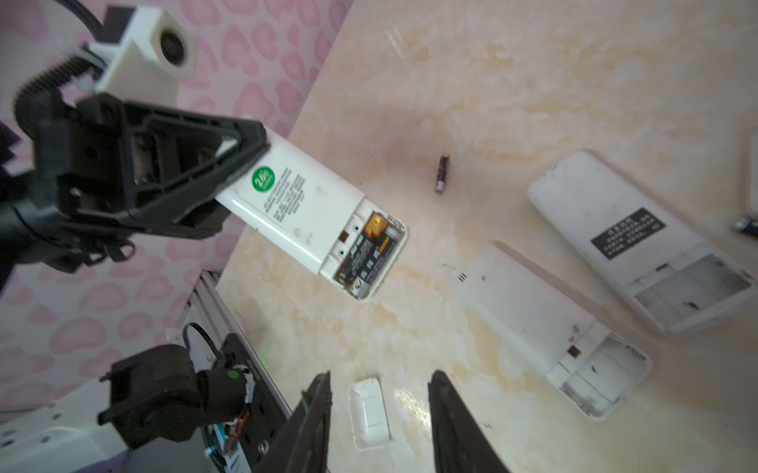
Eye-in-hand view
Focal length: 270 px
What translation, in millimeters, carries the fingertip point onto the loose black battery? Express it along the camera axes: x right, y down, z forward. (75, -116, 201)
